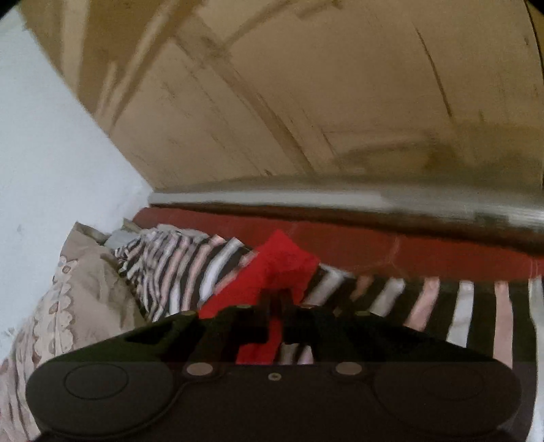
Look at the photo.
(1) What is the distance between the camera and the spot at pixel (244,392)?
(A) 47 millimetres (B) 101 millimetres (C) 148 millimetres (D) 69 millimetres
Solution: A
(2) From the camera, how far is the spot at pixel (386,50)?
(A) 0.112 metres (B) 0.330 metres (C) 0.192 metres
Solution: C
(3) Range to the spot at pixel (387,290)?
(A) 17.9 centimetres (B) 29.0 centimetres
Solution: A
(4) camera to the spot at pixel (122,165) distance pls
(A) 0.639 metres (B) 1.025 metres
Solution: B
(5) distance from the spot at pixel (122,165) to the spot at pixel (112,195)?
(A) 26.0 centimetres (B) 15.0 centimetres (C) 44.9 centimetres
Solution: B
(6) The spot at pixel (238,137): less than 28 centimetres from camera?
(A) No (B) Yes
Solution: A
